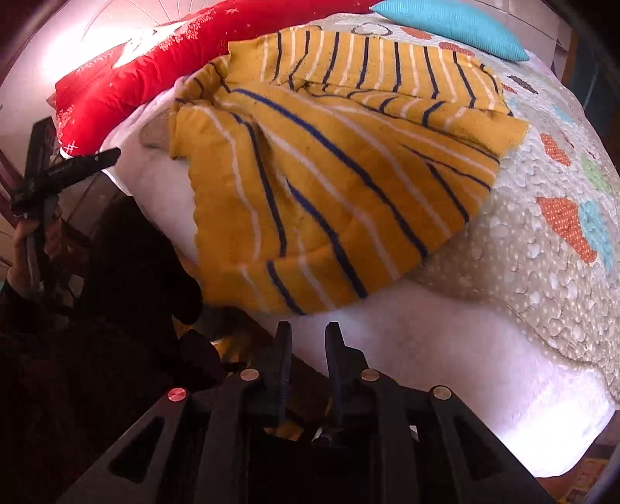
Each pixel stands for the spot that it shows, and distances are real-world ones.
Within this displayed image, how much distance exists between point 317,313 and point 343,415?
0.292 feet

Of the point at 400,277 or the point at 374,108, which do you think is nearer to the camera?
the point at 400,277

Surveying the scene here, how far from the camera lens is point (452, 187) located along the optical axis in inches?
5.42

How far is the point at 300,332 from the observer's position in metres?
0.15

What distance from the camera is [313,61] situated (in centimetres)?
22.4

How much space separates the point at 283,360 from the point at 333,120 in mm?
161

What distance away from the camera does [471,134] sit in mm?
144

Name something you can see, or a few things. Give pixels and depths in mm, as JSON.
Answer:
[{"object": "jumper", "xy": [329, 175], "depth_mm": 146}]

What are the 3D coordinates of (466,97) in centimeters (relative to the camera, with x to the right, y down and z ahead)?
(17.2, -18.2, 16.3)

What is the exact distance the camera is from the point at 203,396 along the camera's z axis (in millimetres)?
68

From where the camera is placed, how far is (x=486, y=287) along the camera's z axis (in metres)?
0.12

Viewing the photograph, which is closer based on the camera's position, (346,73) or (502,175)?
(502,175)

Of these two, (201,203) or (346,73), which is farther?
(346,73)

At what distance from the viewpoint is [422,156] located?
0.507ft

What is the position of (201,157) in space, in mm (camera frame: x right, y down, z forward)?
(-95, -99, 185)

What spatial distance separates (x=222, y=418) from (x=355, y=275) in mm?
107

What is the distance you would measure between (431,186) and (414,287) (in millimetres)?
69

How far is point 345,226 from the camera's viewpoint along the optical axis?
141mm
